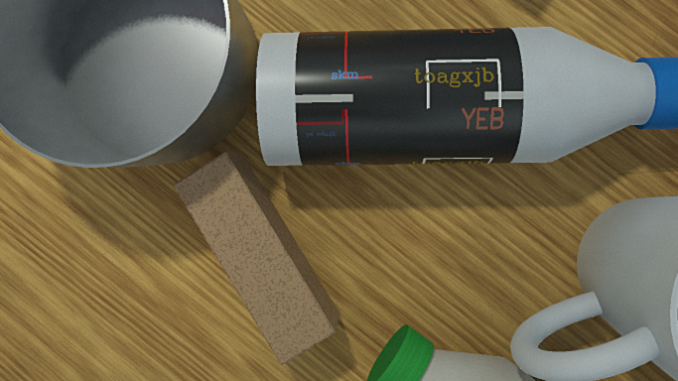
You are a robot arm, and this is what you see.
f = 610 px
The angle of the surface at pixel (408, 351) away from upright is 54°.
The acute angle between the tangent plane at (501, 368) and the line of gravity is 15°.
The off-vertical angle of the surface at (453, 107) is 75°.
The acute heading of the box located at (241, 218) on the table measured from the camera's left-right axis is 58°.
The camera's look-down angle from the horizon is 87°.
